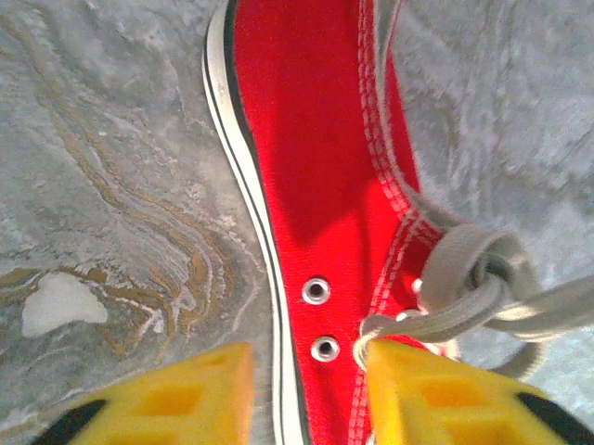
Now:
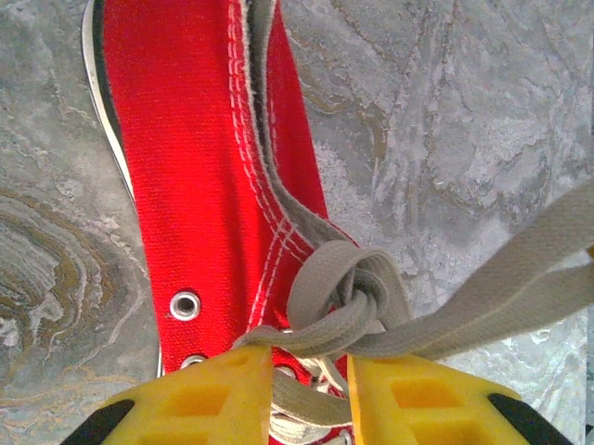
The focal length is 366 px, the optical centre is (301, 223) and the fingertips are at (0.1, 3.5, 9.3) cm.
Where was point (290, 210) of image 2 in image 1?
[415, 199]
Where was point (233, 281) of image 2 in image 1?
[360, 267]
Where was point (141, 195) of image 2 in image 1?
[274, 193]
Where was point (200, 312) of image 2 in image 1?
[330, 297]
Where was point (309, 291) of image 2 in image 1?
[445, 273]
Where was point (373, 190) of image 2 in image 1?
[449, 178]
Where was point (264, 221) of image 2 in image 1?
[390, 210]
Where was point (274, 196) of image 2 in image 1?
[400, 186]
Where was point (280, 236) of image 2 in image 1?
[407, 224]
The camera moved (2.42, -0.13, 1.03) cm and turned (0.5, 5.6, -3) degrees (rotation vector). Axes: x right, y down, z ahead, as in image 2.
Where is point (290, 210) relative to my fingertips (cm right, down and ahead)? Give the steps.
Match in image 1: (415, 199)
Lens distortion: small
With the camera's turn undone = (415, 199) rotated by (-0.5, -5.6, 3) degrees = (378, 208)
Parallax in x = 378 − 290 = 88 px
Pixels from centre = 378 − 301 = 77 px
Depth = (focal length × move right − pixels from centre × move ahead) ÷ parallax = (366 × 2.42 − 77 × 1.03) ÷ 88 = (885.72 − 79.31) ÷ 88 = 806.41 ÷ 88 = 9.2 cm
Right of the camera = (x − centre x) × depth ÷ focal length = (290 − 301) × 9.2 ÷ 366 = -0.3 cm
Down from the camera = (y − centre y) × depth ÷ focal length = (210 − 223) × 9.2 ÷ 366 = -0.3 cm
From the fingertips = (right, down, depth) − fingertips = (-0.3, -0.3, 9.2) − (0.1, 3.5, 9.3) = (-0.4, -3.8, -0.1) cm
Between the fingers? no
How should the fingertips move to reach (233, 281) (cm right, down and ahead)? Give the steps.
Match in image 1: (360, 267)
Lens distortion: small
With the camera's turn undone = (360, 267) rotated by (-0.5, -5.6, 3) degrees = (321, 272)
Parallax in x = 321 − 233 = 88 px
Pixels from centre = 321 − 301 = 20 px
Depth = (focal length × move right − pixels from centre × move ahead) ÷ parallax = (366 × 2.42 − 20 × 1.03) ÷ 88 = (885.72 − 20.6) ÷ 88 = 865.12 ÷ 88 = 9.8 cm
Right of the camera = (x − centre x) × depth ÷ focal length = (233 − 301) × 9.8 ÷ 366 = -1.8 cm
Down from the camera = (y − centre y) × depth ÷ focal length = (281 − 223) × 9.8 ÷ 366 = 1.6 cm
From the fingertips = (right, down, depth) − fingertips = (-1.8, 1.6, 9.8) − (0.1, 3.5, 9.3) = (-1.9, -1.9, 0.5) cm
Between the fingers? maybe
